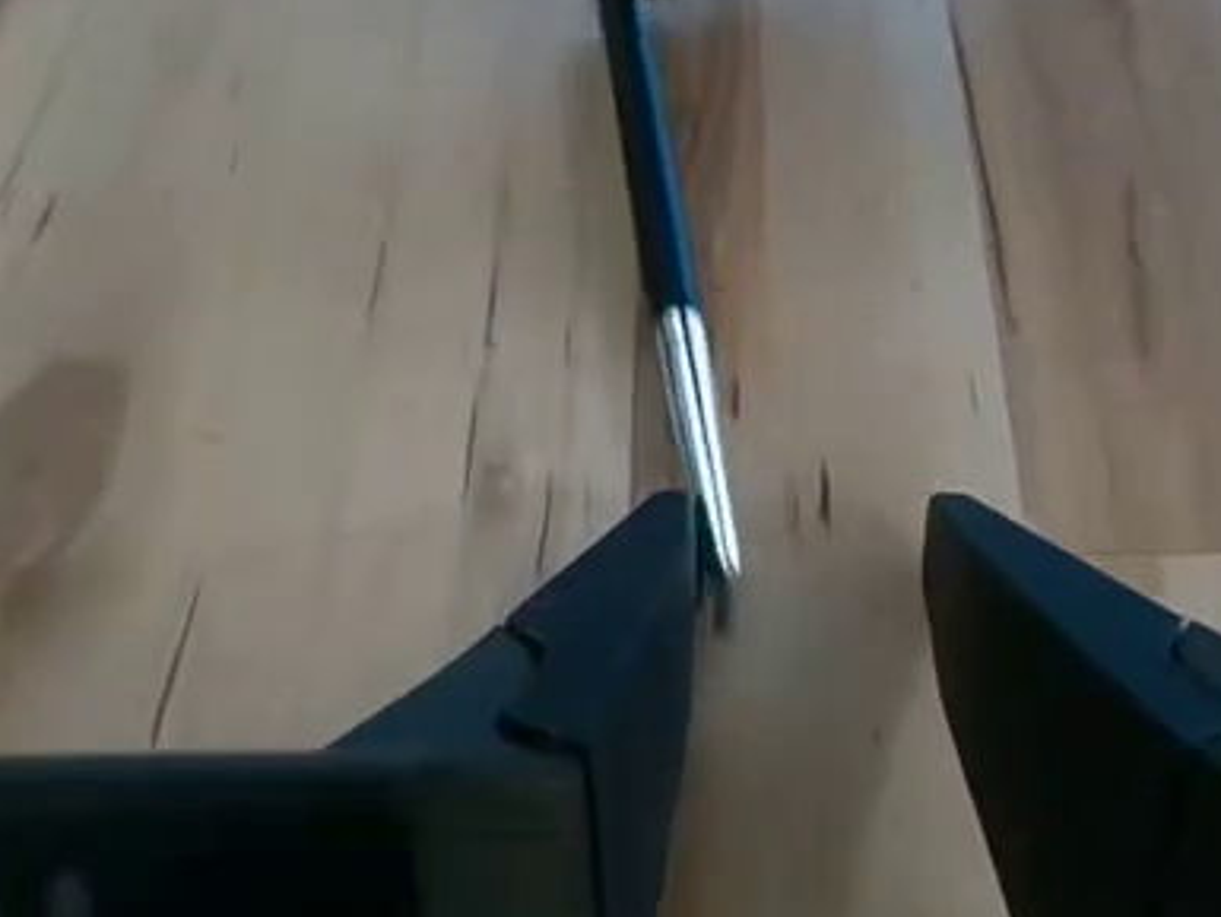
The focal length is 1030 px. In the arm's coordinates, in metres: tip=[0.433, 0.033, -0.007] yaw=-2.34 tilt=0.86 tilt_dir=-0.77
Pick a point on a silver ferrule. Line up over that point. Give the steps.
Silver ferrule: at (689, 433)
Where the gripper would land: (822, 541)
Offset right in the picture: about -0.015 m
Offset up in the picture: about 0.012 m
Picture right, in the arm's axes = (cos(yaw), sin(yaw)) = (cos(-2.34), sin(-2.34)) = (-0.696, -0.718)
Picture up, in the arm's axes = (-sin(yaw), cos(yaw)) = (0.718, -0.696)
Move = offset right * picture right + offset up * picture up = -0.015 * (-0.696, -0.718) + 0.012 * (0.718, -0.696) = (0.019, 0.002) m
New position = tip + move = (0.433, 0.033) + (0.019, 0.002) = (0.452, 0.035) m
Distance to move = sqrt(0.019^2 + 0.002^2) = 0.019 m
Lined up already (within 0.02 m)? 0.019 < 0.02, so yes
